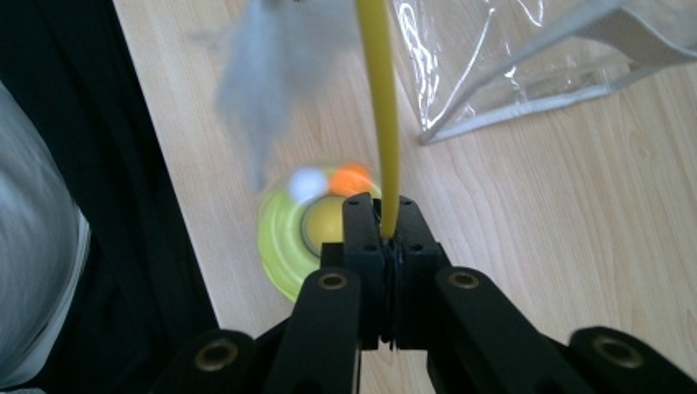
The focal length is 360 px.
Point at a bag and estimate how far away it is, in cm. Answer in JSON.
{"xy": [487, 63], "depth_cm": 32.2}
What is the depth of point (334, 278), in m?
0.076
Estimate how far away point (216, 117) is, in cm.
28.6
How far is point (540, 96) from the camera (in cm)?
32.7
